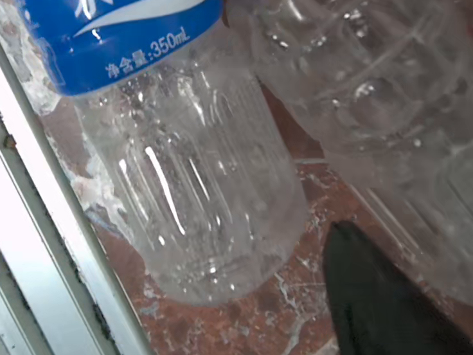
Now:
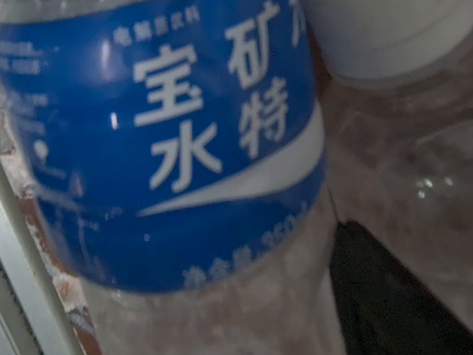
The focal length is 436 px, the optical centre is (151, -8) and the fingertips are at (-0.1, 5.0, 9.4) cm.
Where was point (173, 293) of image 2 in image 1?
[106, 87]
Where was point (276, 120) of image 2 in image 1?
out of view
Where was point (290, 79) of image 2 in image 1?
out of view
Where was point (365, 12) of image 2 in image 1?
out of view
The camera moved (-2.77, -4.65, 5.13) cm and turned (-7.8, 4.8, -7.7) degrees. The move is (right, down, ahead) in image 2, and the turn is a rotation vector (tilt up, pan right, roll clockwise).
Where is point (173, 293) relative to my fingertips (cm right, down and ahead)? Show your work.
Same point in image 1: (106, 87)
Lens distortion: small
Without the rotation = (106, 87) rotated by (7.8, -4.8, 7.7) degrees = (62, 18)
Parallax in y = 18 - 293 = -275 px
Pixels from centre = 18 - (-8) = 26 px
Depth = (focal length * move down - pixels from centre * move ahead) / parallax = (436 * (-4.65) - 26 * 5.13) / (-275) = (-2027.4 - 133.38) / (-275) = -2160.78 / (-275) = 7.9 cm
Right of the camera ≈ 0.4 cm
Down from the camera ≈ 5.1 cm
From the fingertips = (right, down, depth) - fingertips = (0.4, 5.1, 7.9) - (-0.1, 5.0, 9.4) = (0.5, 0.1, -1.5) cm
Would closing now pinch that exact spot? yes
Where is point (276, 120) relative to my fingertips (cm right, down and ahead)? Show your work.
Same point in image 1: out of view, so can't triangulate
Estimated depth ≈ 7.4 cm
Right of the camera ≈ 2.1 cm
Down from the camera ≈ 2.0 cm
From the fingertips = (right, down, depth) - fingertips = (2.1, 2.0, 7.4) - (-0.1, 5.0, 9.4) = (2.2, -3.0, -2.0) cm
Would closing now pinch that exact spot? no
